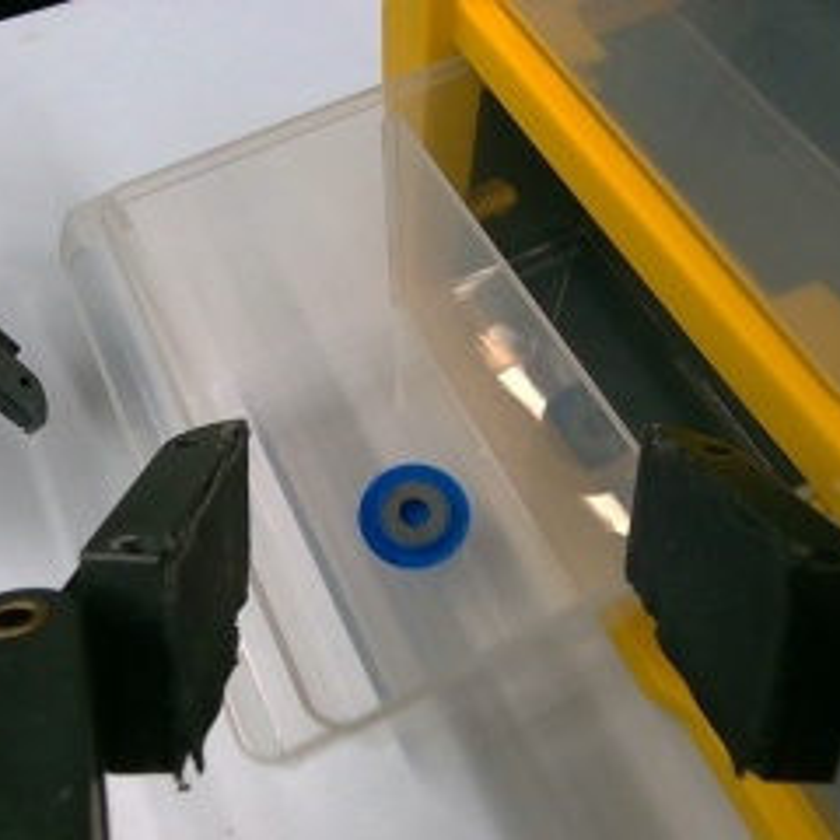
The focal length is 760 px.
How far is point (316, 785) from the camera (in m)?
0.201
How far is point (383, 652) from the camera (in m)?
0.215
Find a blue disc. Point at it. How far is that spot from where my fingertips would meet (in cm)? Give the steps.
Where the fingertips would meet: pixel (425, 478), depth ~ 11.2 cm
Blue disc: pixel (414, 505), depth ~ 20.2 cm
Forward = object depth - fingertip depth = 20.2 - 11.2 = 9.0 cm
Right of the fingertips ~ 0.4 cm
Down from the fingertips ~ 1.4 cm
Distance = sqrt(forward**2 + right**2 + down**2) = sqrt(9.0**2 + 0.4**2 + 1.4**2) = 9.1 cm
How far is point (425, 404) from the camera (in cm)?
25.0
